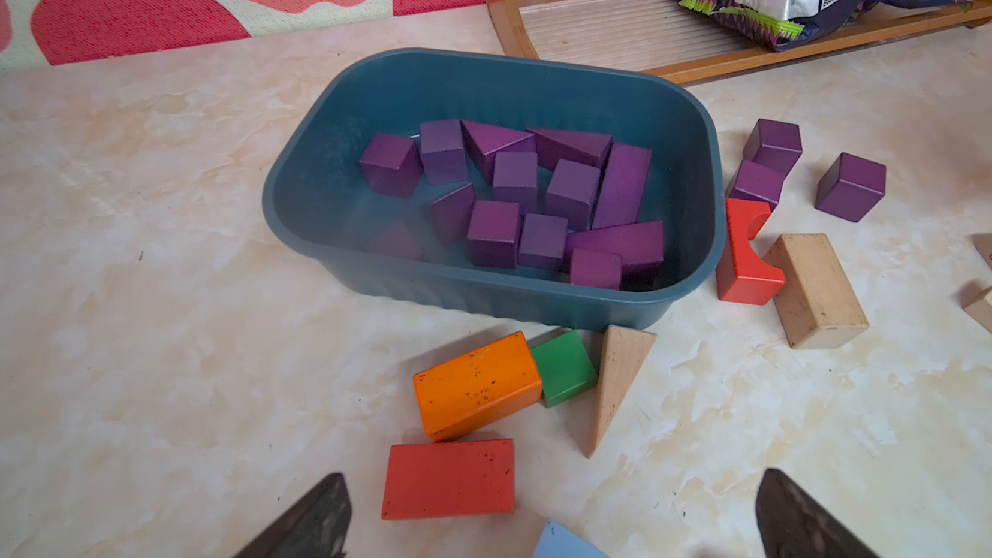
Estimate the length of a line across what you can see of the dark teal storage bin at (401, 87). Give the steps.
Actual size: about 24.3 cm
Edge pixels: (278, 158), (725, 216)
Size in the image = sqrt((725 - 278)^2 + (216 - 158)^2) = 451 px
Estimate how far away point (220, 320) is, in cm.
24.4
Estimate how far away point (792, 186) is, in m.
0.307
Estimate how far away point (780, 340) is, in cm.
24.3
